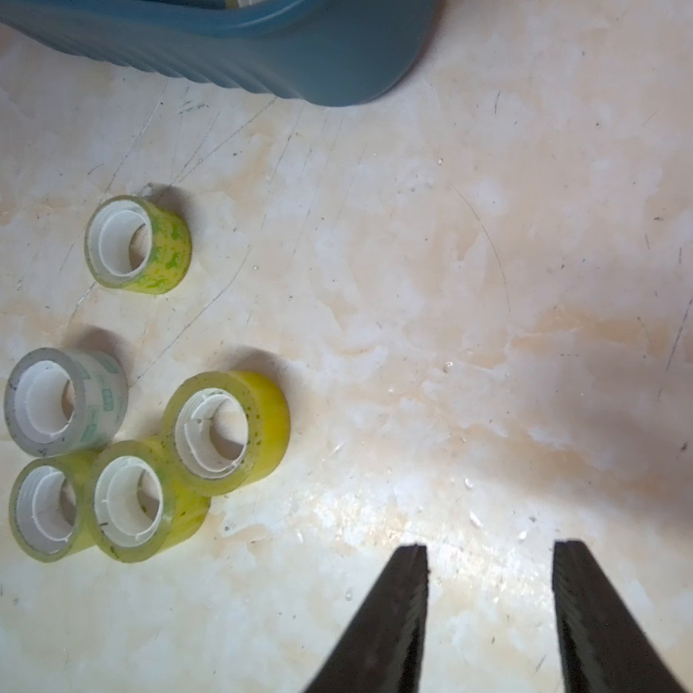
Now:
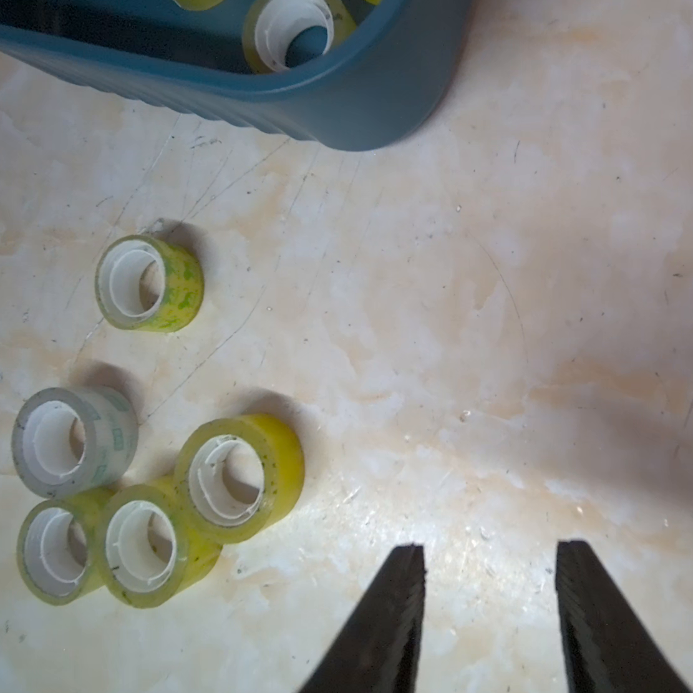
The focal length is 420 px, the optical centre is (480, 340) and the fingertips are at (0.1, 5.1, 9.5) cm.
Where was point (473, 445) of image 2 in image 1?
[456, 395]
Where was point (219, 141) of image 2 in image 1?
[206, 105]
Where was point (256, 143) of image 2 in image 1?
[242, 104]
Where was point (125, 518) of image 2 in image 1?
[113, 474]
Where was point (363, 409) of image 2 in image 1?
[347, 363]
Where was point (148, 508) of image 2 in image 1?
[137, 464]
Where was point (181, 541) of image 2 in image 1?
[168, 496]
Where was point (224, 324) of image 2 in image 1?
[212, 285]
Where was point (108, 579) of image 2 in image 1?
[97, 535]
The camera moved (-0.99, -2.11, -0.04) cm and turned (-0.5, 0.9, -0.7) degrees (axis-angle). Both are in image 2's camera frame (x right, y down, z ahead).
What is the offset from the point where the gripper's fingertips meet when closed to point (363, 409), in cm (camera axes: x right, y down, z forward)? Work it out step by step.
Same point in image 1: (347, 363)
Lens distortion: small
Without the rotation = (347, 363) rotated by (0.5, -0.9, 0.7) degrees = (340, 358)
Parallax in y = 358 - 409 = -51 px
Pixels from centre = 358 - 340 = 18 px
Depth = (focal length · move down - pixels from centre · move ahead) / parallax = (420 · (-2.11) - 18 · (-0.04)) / (-51) = (-886.2 - (-0.72)) / (-51) = -885.48 / (-51) = 17.4 cm
Right of the camera ≈ -4.9 cm
Down from the camera ≈ 2.7 cm
Offset = (right, down, depth) - fingertips = (-4.9, 2.7, 17.4) - (0.1, 5.1, 9.5) = (-5.0, -2.4, 7.9) cm
Would the fingertips close on that exact spot? no
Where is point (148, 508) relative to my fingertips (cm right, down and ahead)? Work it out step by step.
Same point in image 1: (137, 464)
Lens distortion: small
Without the rotation = (137, 464) rotated by (0.5, -0.9, 0.7) degrees = (125, 457)
Parallax in y = 457 - 508 = -51 px
Pixels from centre = 457 - 340 = 117 px
Depth = (focal length · move down - pixels from centre · move ahead) / parallax = (420 · (-2.11) - 117 · (-0.04)) / (-51) = (-886.2 - (-4.68)) / (-51) = -881.52 / (-51) = 17.3 cm
Right of the camera ≈ -13.7 cm
Down from the camera ≈ 6.5 cm
Offset = (right, down, depth) - fingertips = (-13.7, 6.5, 17.3) - (0.1, 5.1, 9.5) = (-13.8, 1.4, 7.8) cm
Would the fingertips close on that exact spot? no
